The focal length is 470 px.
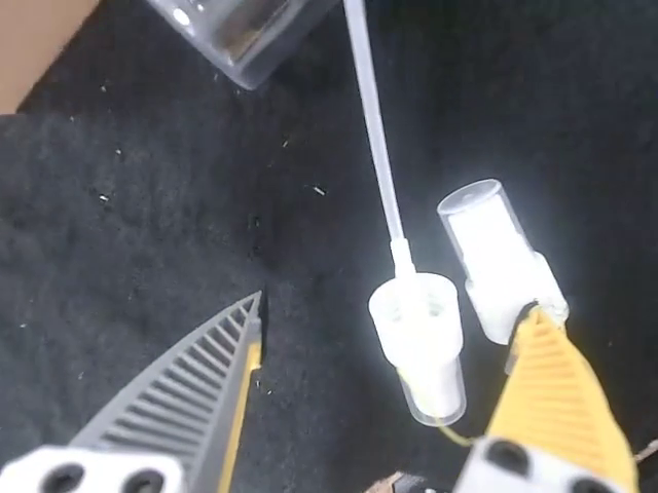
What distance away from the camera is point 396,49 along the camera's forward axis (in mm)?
124

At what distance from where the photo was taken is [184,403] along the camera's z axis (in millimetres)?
92

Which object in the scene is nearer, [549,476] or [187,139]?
[549,476]

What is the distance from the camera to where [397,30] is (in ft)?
0.402

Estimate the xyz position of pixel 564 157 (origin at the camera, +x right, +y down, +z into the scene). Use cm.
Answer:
(6.7, -2.2, 12.8)

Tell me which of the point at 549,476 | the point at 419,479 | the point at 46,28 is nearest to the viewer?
the point at 549,476

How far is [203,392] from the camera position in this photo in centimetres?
9.6

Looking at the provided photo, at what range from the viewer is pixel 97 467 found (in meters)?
0.070

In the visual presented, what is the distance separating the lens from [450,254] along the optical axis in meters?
0.138

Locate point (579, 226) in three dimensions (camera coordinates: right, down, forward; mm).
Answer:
(74, -4, 133)

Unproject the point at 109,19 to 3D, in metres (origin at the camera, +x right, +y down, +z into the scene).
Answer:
(-0.057, -0.061, 0.129)

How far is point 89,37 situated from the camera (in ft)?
0.429

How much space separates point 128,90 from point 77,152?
0.080 ft

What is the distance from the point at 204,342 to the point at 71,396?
0.255ft

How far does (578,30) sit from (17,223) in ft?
0.554

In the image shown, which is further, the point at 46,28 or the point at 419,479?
the point at 419,479

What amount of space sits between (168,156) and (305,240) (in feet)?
0.154

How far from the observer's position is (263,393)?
0.494 feet

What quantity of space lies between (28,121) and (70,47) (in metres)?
0.025

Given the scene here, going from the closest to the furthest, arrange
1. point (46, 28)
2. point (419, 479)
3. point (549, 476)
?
1. point (549, 476)
2. point (46, 28)
3. point (419, 479)

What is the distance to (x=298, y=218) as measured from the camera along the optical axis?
0.136m

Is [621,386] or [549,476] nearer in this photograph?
[549,476]

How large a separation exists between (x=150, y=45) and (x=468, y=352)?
131 mm
